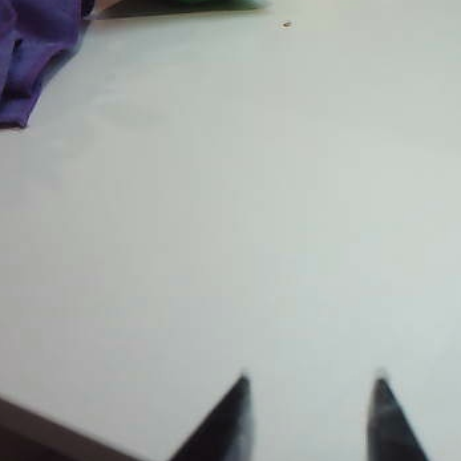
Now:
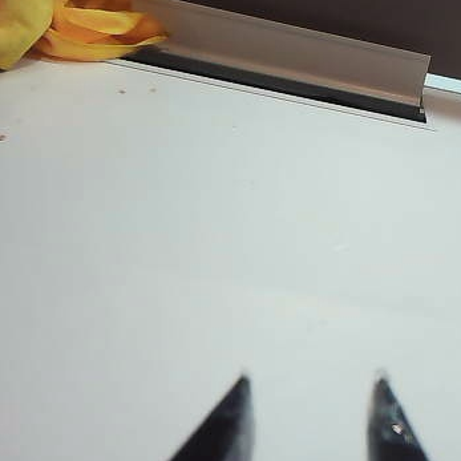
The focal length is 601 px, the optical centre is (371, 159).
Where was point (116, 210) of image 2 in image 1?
[391, 93]
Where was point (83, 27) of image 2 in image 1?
out of view
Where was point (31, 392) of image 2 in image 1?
[331, 249]
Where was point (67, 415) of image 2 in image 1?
[363, 273]
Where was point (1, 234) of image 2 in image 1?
[295, 109]
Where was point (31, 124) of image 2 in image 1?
[311, 12]
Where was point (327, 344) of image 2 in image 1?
out of view
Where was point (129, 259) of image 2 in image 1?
[407, 139]
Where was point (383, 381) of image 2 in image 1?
moved
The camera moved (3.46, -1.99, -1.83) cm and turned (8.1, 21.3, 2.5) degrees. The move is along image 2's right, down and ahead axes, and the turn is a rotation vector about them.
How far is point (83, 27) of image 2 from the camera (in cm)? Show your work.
Same point in image 1: out of view, so can't triangulate
Depth by eye ~ 63.9 cm
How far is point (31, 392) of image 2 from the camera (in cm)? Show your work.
Same point in image 1: (331, 249)
Lens distortion: small
With the camera's turn undone = (331, 249) rotated by (-8.1, -21.3, -2.5) degrees = (90, 361)
Shift in x = 90 - 31 = 59 px
Pixels from centre = 90 - 371 = -281 px
Depth = (focal length * move right - pixels from centre * move ahead) / shift = (601 * 3.46 - (-281) * (-1.83)) / 59 = (2079.46 - 514.23) / 59 = 1565.23 / 59 = 26.5 cm
